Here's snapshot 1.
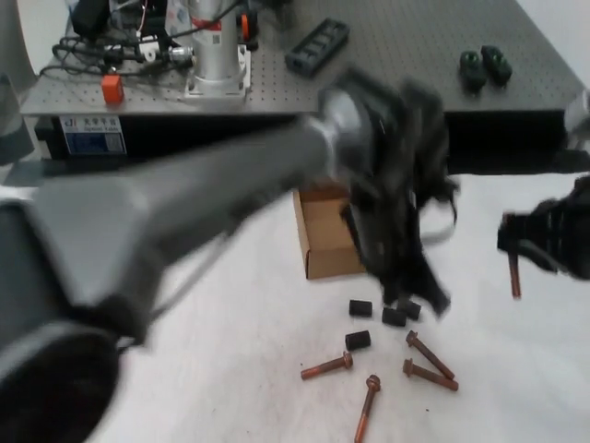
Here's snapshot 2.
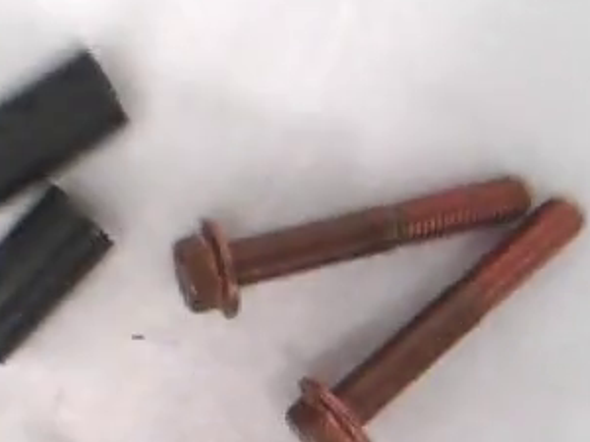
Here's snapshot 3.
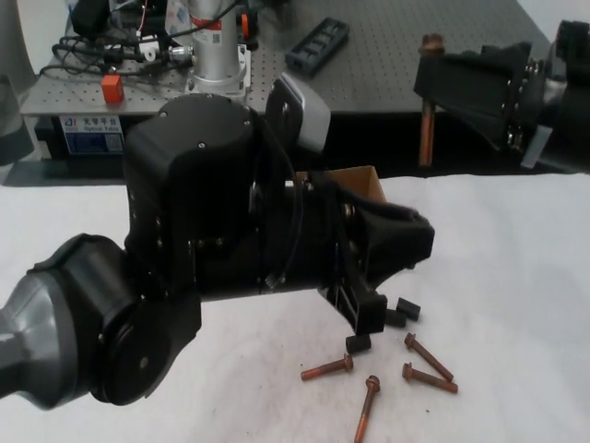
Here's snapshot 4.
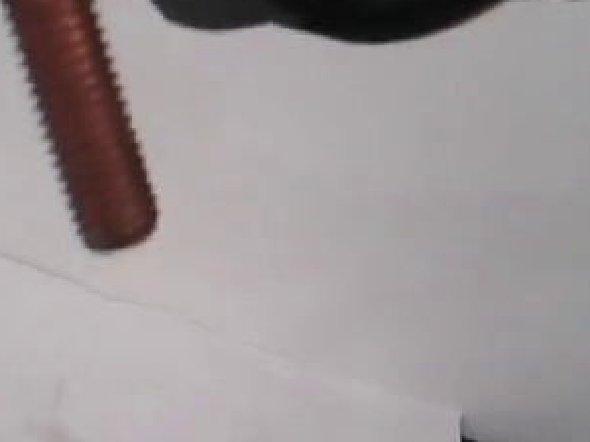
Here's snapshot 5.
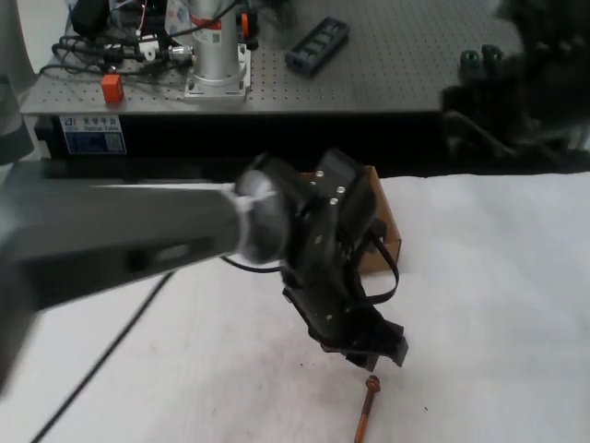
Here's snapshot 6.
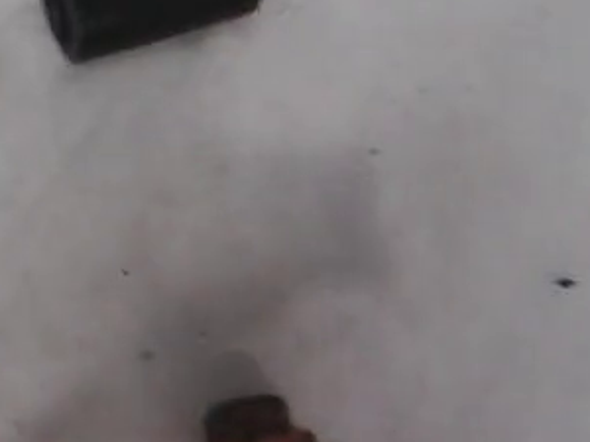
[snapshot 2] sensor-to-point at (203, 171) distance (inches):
7.9
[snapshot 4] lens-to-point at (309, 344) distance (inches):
27.1
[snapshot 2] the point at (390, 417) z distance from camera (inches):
8.2
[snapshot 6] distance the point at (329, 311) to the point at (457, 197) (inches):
1.4
